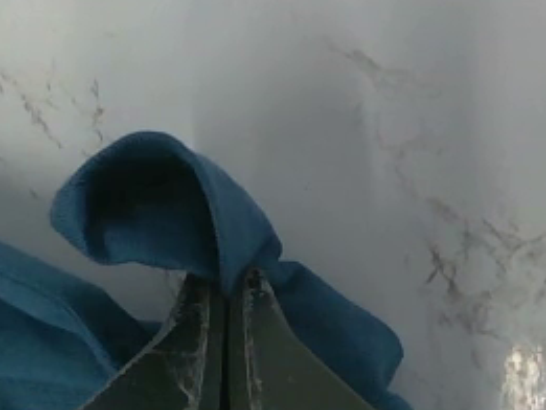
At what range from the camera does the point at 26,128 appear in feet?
0.599

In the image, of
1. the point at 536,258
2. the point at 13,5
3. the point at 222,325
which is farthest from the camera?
the point at 13,5

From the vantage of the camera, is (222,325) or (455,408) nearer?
(222,325)

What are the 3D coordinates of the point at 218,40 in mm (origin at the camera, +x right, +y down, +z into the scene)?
(-12, -35, 174)

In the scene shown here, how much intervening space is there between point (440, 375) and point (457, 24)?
0.231ft

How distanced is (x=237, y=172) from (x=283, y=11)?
35mm

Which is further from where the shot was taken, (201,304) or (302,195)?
(302,195)

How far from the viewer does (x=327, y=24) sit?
16.9 centimetres

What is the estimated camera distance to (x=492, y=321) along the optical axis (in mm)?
164

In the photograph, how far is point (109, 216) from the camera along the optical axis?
0.143 metres

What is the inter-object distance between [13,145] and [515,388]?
119 millimetres

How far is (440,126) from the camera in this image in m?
0.165

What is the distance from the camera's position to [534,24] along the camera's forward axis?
0.530 ft

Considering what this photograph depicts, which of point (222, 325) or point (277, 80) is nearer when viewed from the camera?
point (222, 325)

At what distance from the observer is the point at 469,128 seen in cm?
16.4

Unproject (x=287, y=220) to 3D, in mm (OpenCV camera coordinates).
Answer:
(3, 3, 171)

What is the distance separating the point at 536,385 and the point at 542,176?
0.041m

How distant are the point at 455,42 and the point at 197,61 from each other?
54mm

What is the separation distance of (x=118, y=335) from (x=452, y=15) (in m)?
0.095

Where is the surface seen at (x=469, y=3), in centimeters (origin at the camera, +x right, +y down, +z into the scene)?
(3.9, -4.0, 16.4)

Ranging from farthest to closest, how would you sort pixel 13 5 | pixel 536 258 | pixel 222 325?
1. pixel 13 5
2. pixel 536 258
3. pixel 222 325

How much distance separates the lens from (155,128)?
17.7 centimetres

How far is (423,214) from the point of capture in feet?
0.545
